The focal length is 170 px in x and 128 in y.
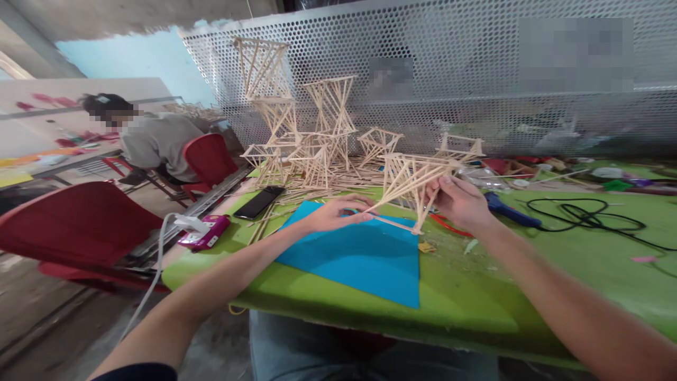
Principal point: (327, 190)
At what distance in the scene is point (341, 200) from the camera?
333 mm

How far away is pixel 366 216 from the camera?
11.61 inches

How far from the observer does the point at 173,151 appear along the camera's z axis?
1.13 metres

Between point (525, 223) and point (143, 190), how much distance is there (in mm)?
3049

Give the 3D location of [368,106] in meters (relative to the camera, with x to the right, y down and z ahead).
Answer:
(0.261, -0.712, 1.059)

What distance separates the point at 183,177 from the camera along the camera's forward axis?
1.24 meters

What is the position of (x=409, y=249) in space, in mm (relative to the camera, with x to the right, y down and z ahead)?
(164, 154, 330)

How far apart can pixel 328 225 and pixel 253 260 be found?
144 mm

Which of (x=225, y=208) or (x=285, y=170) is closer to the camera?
(x=225, y=208)

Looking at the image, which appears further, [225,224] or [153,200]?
[153,200]

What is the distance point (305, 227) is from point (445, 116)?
110.5 centimetres

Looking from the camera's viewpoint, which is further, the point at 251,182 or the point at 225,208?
the point at 251,182

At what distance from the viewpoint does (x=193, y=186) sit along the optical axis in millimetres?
1416

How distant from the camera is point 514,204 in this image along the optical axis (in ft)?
1.38

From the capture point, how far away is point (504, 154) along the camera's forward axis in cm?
61.5

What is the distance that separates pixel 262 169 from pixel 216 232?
0.28 m

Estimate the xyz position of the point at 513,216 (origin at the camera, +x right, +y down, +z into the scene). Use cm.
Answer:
(41.8, 7.5, 37.2)

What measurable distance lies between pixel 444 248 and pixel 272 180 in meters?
0.52

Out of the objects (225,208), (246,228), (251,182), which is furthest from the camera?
(251,182)

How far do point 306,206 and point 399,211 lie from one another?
0.24 metres

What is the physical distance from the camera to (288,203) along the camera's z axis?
0.48m

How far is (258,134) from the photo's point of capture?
2.121ft

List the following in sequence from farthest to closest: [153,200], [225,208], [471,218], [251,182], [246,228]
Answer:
[153,200], [251,182], [225,208], [246,228], [471,218]
